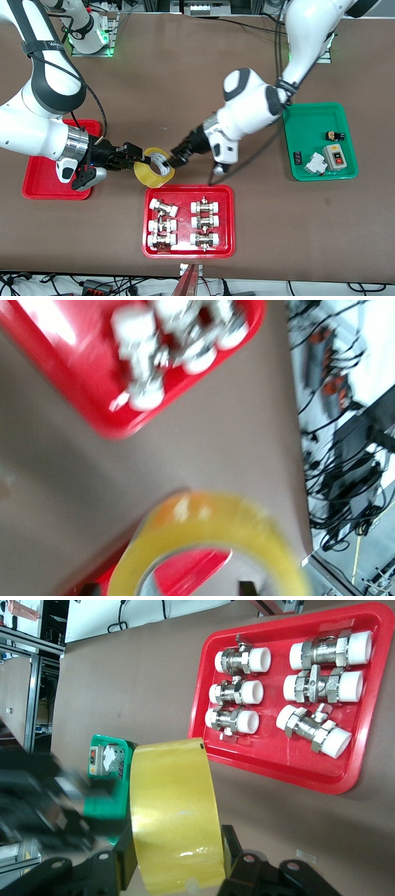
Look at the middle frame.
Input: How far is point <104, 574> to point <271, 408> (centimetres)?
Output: Somewhere around 41.7 centimetres.
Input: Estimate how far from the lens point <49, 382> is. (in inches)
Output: Looks like 14.4 inches.
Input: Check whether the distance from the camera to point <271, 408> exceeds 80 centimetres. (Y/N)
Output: N
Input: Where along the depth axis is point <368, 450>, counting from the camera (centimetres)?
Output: Looks like 92.6 centimetres.
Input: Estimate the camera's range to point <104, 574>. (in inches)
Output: Estimated at 23.0 inches.
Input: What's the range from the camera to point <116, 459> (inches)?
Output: It's about 18.8 inches away.
